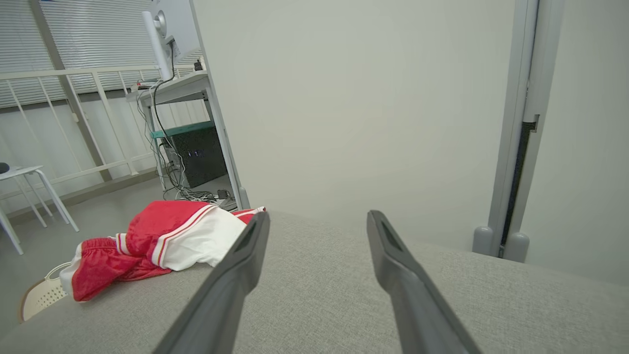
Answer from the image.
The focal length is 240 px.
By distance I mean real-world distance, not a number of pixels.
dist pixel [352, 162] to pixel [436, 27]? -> approximately 36.4 cm
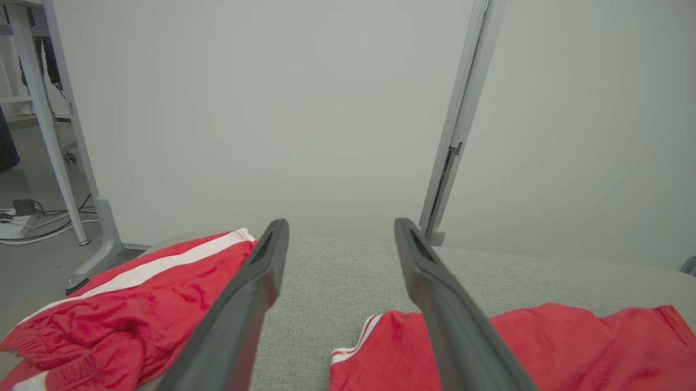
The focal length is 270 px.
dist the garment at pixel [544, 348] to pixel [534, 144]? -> approximately 62.0 cm
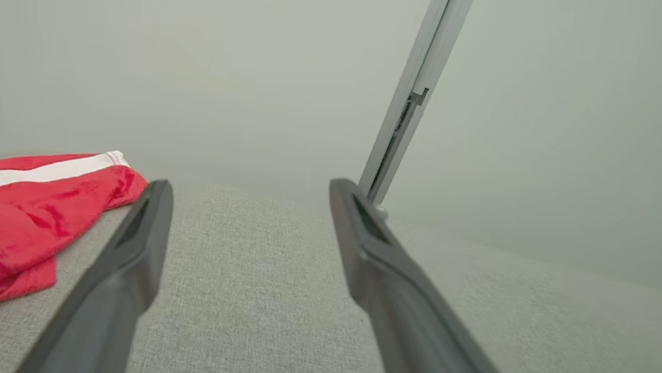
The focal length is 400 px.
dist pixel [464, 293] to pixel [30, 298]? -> approximately 36.9 cm
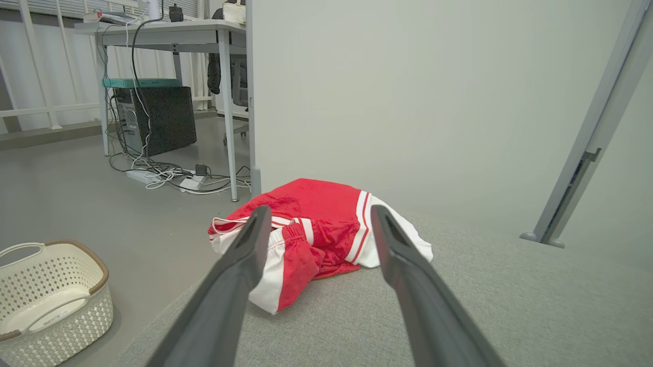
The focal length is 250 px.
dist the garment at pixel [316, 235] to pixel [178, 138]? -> approximately 194.0 cm
